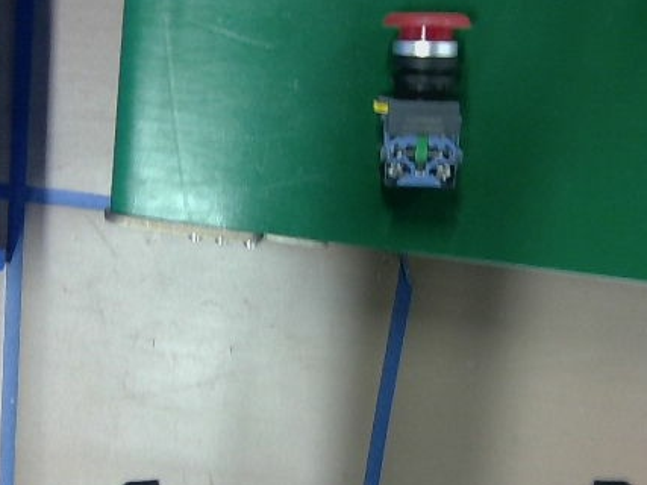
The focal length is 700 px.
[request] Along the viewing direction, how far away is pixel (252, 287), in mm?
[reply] 434 mm
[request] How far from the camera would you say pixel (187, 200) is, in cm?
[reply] 35.2 cm
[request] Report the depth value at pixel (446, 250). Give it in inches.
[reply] 14.0 in
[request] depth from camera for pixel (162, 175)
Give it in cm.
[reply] 34.9 cm
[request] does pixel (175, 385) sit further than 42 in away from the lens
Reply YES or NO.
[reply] NO
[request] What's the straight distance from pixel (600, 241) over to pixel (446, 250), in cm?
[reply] 7.8 cm
